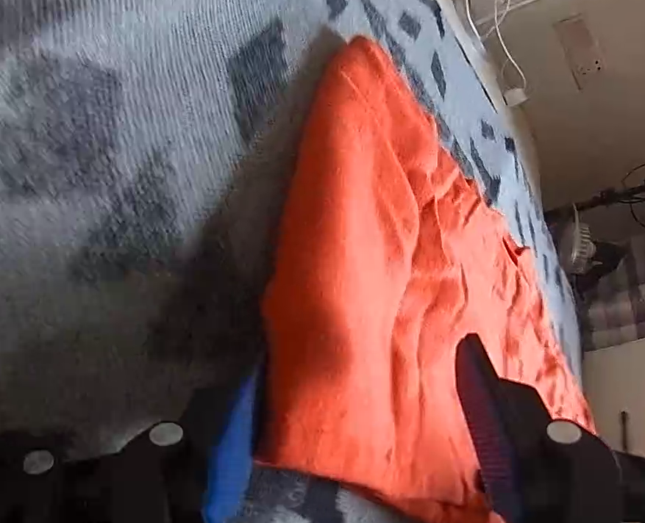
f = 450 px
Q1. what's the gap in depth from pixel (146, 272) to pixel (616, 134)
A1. ~80.8 centimeters

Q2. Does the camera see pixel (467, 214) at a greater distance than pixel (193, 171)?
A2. Yep

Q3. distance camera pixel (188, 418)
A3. ~8.8 centimeters

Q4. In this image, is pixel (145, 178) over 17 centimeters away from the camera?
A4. Nope

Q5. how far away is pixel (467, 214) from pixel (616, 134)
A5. ~95.9 centimeters

